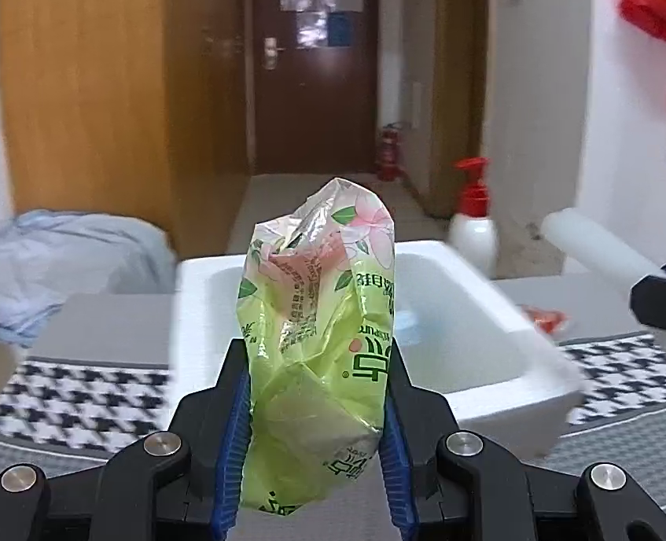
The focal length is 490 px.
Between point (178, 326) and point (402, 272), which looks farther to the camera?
point (402, 272)

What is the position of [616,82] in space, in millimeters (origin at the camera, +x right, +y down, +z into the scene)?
(897, -562, 1240)

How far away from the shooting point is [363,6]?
3417mm

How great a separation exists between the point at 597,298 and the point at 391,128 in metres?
3.372

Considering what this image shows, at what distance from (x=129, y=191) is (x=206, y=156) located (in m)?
0.607

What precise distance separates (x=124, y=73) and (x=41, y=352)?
1.063 m

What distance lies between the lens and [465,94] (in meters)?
2.682

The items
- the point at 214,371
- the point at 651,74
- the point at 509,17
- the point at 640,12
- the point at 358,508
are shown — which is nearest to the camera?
the point at 358,508

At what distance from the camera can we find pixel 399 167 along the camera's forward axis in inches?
149.06

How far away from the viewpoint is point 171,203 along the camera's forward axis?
142.7 cm

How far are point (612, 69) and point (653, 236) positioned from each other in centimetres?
63.7

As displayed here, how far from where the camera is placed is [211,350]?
219 mm

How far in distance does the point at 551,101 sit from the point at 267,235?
5.486 ft

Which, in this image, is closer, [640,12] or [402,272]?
[402,272]

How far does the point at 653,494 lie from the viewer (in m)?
0.294

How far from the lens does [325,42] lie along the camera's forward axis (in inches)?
138.66

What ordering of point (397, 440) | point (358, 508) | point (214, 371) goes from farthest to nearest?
point (214, 371) > point (358, 508) > point (397, 440)

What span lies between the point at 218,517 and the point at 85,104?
1.496 meters

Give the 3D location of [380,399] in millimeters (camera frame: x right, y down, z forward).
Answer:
(10, 27, 99)

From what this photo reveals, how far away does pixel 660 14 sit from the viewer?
3.460 feet

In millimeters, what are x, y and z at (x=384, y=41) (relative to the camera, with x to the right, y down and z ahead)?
(432, -1821, 3553)

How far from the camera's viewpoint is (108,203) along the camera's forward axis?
1408mm

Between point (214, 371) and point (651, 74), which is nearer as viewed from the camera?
point (214, 371)
